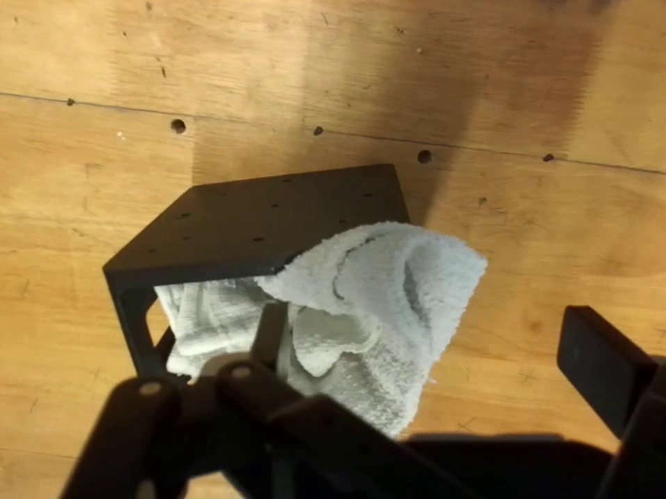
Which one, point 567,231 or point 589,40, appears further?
point 567,231

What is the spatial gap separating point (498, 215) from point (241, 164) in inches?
6.85

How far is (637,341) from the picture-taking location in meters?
0.372

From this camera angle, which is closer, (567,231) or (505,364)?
(567,231)

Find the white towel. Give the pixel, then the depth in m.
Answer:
(370, 299), 0.195 m

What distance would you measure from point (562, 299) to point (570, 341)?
22.6cm

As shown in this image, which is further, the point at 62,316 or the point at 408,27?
the point at 62,316

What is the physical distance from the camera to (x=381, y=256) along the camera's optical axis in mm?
195

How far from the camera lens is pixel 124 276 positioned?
0.712ft

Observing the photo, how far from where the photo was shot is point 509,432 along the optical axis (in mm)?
410

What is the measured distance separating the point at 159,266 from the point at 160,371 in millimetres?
69

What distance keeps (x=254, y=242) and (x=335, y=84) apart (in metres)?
0.134

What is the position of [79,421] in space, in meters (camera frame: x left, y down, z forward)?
(0.214, 0.145, 0.427)

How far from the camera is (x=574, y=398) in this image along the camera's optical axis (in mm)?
394

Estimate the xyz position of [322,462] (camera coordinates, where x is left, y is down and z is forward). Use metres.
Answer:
(0.002, 0.034, 0.082)

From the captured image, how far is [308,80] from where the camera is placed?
313 millimetres

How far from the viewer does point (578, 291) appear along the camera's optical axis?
359 millimetres

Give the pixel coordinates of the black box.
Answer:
(272, 218)

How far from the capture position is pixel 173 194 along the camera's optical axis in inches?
13.61
